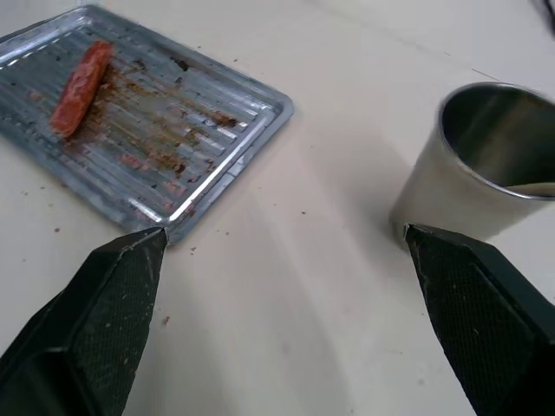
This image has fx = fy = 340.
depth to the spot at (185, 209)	21.0 centimetres
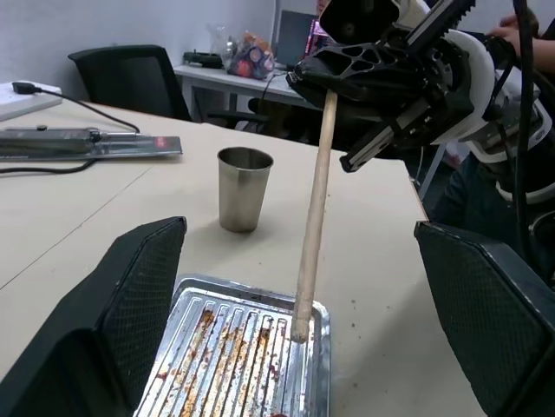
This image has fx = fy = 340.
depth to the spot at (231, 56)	142.9 centimetres
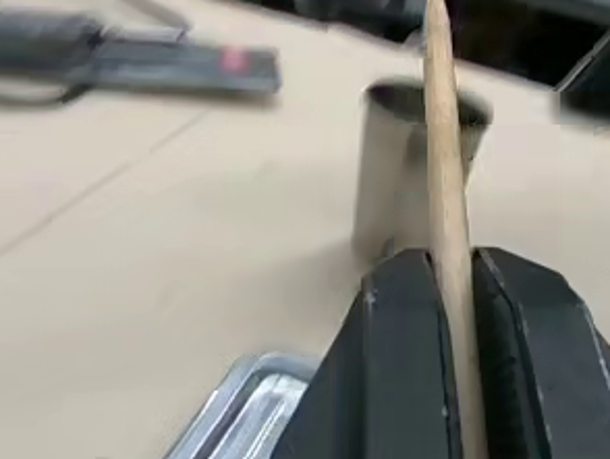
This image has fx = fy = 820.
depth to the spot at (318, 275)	40.1 centimetres
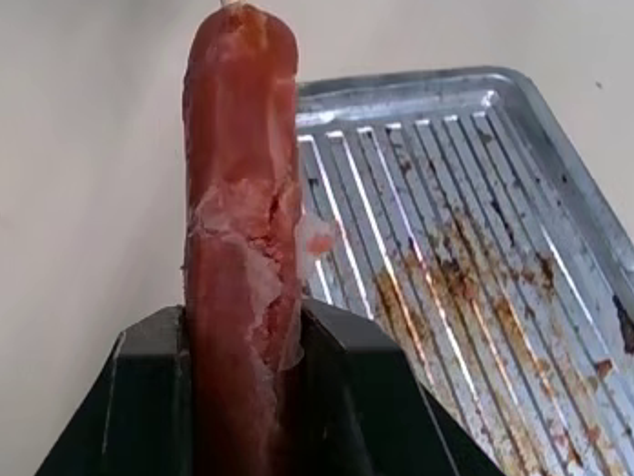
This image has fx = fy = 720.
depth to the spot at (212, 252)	8.7 centimetres
